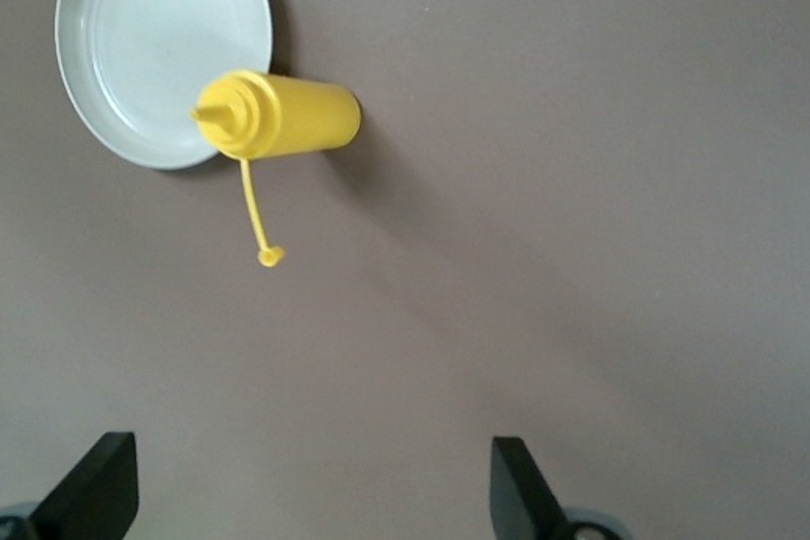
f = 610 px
Please state the horizontal and vertical adjustment that aligns the gripper's axis with the yellow squeeze bottle. [inches]
=> 1.6 in to the left, 3.9 in up
is the gripper right of the cream-white plate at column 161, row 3
(Y/N)
=> Y
What is the depth gap between the gripper fingertips and the yellow squeeze bottle, along the approach direction only? [inches]
=> 6.2 in
how much further forward from the jaw tips to the cream-white plate
[inches]
=> 13.2 in
What up/down adjustment of the end effector, in its own frame, centers it on the cream-white plate? [inches]
=> 7.9 in up
